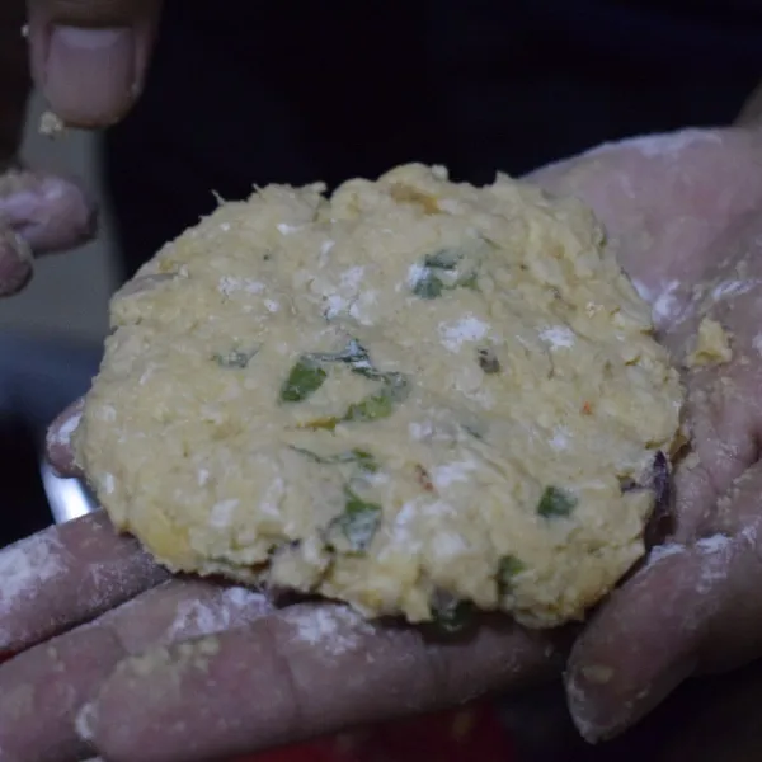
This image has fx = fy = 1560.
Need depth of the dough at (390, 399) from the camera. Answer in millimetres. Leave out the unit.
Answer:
242
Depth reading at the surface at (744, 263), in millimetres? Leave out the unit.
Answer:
274
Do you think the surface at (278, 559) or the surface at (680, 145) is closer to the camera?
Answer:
surface at (278, 559)
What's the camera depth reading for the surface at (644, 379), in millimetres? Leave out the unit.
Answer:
253
